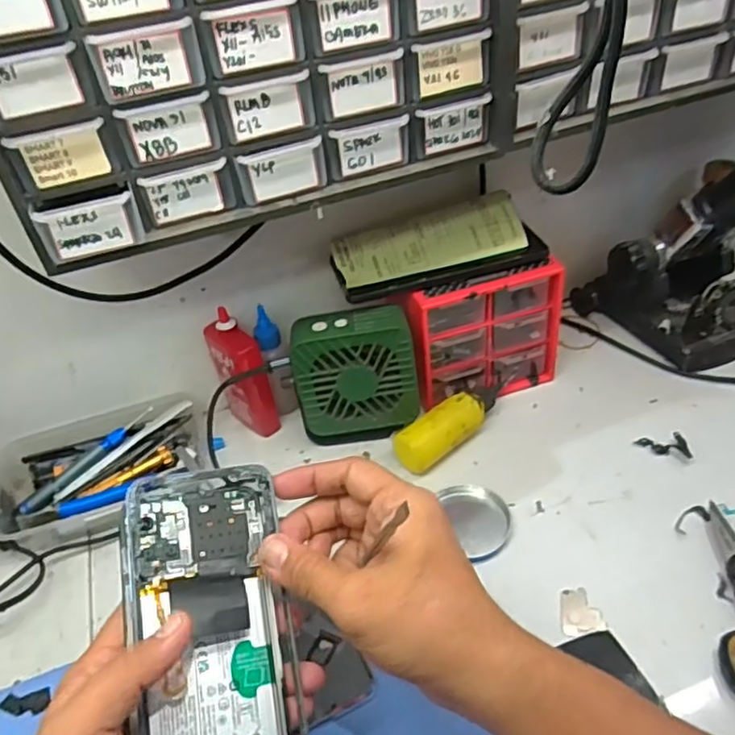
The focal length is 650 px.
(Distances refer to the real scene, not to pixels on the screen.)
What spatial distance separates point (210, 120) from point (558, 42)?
219 millimetres

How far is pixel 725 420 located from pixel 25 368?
57.0 cm

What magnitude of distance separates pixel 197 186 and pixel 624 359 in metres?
0.42

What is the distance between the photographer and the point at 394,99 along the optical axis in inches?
15.01

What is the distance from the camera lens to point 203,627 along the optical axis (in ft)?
1.03

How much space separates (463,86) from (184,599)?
328mm

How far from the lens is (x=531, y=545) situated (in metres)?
0.46

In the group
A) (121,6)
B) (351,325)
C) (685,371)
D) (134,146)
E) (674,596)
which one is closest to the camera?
(121,6)

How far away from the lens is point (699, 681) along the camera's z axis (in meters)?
0.38

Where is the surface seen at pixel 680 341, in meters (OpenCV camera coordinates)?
(0.288, -0.024, 0.596)

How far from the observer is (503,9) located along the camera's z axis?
36.7cm

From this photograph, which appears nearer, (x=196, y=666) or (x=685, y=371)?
(x=196, y=666)

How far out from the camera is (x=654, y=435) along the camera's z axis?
1.724ft

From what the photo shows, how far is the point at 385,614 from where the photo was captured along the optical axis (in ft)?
0.94

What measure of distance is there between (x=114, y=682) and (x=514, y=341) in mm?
425

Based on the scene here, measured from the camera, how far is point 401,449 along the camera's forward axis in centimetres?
51.8

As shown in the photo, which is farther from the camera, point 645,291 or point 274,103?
point 645,291

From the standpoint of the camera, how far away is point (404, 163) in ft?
1.34

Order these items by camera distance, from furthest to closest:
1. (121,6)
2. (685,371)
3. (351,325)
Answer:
(685,371) > (351,325) > (121,6)

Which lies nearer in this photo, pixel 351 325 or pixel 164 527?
pixel 164 527

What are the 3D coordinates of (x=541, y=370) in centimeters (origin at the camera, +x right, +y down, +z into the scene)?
(15.8, 0.3, 58.8)

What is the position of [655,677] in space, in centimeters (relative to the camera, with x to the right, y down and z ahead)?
(17.1, 18.4, 38.4)

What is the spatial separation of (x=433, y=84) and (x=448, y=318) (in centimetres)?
20.4
